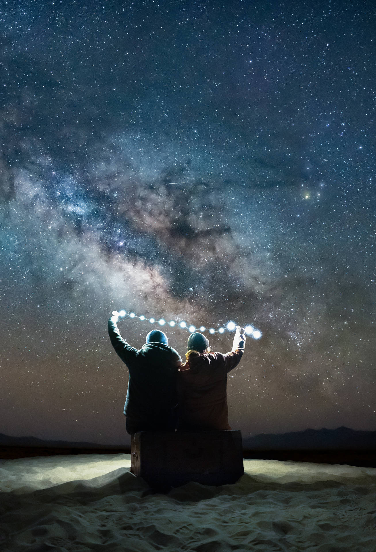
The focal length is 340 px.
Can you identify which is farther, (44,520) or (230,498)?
(230,498)

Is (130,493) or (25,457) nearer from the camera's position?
(130,493)

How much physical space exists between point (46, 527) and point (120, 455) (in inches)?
228

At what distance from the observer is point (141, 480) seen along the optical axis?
3.90 m

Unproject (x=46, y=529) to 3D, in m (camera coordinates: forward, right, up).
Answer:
(2.55, -1.06, -1.89)

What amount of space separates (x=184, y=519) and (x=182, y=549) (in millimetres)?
526

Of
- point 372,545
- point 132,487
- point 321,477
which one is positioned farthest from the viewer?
point 321,477

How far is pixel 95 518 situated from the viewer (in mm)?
2896

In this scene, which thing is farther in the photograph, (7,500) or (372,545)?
(7,500)

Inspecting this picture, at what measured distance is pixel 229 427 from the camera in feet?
14.8

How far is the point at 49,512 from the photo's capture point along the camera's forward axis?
2924mm

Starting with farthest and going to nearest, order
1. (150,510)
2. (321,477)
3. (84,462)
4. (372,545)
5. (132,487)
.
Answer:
(84,462) > (321,477) > (132,487) > (150,510) > (372,545)

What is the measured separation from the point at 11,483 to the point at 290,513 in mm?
3309

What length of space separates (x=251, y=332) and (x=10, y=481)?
3809 mm

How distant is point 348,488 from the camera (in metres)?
3.97

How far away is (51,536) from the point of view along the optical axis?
2453 mm

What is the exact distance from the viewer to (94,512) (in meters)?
3.04

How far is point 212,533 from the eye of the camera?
104 inches

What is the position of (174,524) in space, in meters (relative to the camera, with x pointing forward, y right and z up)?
(2.79, -0.11, -2.03)

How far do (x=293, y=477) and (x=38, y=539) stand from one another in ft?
11.5

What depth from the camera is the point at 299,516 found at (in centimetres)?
301

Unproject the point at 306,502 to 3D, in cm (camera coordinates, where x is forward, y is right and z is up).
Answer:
(350, 121, -232)

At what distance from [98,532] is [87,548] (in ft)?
1.04
